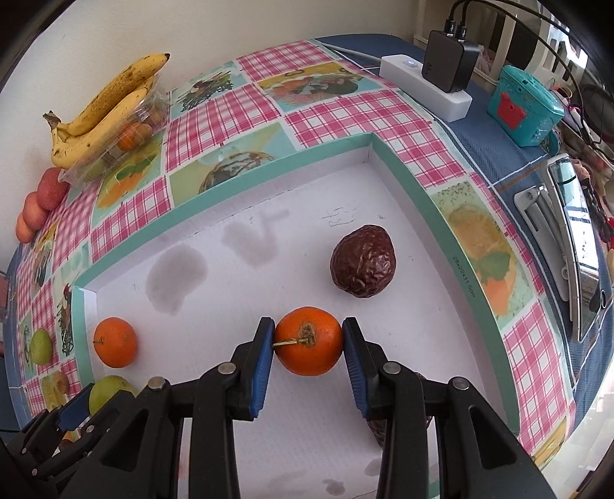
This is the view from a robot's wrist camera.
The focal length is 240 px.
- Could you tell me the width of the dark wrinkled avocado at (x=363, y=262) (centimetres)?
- 3.7 centimetres
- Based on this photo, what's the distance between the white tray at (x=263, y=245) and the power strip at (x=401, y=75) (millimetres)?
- 247 millimetres
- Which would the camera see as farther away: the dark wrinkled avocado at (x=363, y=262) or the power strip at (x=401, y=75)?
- the power strip
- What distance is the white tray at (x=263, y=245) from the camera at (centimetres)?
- 15.5 centimetres
